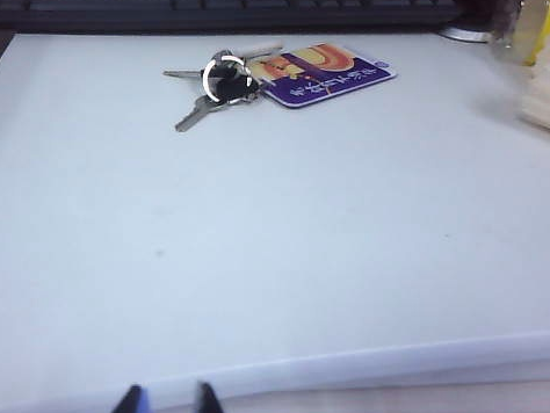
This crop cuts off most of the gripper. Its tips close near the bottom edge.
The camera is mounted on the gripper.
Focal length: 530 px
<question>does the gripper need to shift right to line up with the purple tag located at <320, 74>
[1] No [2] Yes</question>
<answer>[2]</answer>
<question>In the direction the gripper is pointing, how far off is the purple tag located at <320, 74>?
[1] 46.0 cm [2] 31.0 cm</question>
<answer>[2]</answer>
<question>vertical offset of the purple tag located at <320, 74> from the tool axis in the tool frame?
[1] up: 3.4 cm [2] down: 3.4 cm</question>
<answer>[2]</answer>
